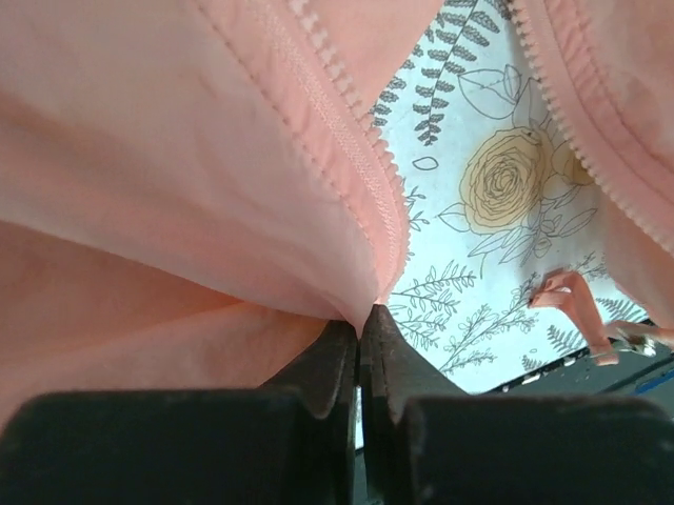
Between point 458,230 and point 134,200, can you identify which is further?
point 458,230

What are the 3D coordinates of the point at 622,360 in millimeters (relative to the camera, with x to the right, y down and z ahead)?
(170, 64, 253)

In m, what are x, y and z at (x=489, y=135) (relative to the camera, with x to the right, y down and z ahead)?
(0.050, -0.039, 0.146)

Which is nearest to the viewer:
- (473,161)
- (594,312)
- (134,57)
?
(134,57)

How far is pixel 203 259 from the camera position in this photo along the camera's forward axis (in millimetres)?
120

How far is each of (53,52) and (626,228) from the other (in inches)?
6.58

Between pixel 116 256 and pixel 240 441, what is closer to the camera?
pixel 240 441

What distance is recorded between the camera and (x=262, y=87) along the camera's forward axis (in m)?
0.104

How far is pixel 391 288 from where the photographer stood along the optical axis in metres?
0.160

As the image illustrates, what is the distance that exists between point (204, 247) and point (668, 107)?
5.12 inches

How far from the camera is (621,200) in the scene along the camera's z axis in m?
0.120

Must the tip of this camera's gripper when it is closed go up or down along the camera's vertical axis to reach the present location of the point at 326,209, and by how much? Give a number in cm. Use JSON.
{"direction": "up", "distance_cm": 3.1}

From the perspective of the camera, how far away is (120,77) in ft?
0.320

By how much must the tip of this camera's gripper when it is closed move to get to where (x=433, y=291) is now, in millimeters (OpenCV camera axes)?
(27, -5, 23)

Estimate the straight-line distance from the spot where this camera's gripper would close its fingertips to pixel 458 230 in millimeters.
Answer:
46

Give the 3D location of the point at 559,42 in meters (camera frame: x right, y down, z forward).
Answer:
(0.064, -0.061, 0.126)

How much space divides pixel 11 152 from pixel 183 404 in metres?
0.096

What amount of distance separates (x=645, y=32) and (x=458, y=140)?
5.7 centimetres

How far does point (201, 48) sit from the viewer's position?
0.319 feet

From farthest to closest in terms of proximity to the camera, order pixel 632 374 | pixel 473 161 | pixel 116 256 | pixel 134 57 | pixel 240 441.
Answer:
pixel 632 374, pixel 473 161, pixel 116 256, pixel 134 57, pixel 240 441

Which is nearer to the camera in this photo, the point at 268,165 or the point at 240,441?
the point at 240,441

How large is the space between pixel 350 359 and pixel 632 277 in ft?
0.378

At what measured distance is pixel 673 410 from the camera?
12.24 inches

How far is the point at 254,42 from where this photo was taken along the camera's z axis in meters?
0.100

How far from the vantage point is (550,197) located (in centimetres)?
16.9

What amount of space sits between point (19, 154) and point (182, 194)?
0.034 m

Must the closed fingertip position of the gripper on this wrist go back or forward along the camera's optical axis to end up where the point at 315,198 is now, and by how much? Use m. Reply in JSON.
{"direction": "back", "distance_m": 0.034}
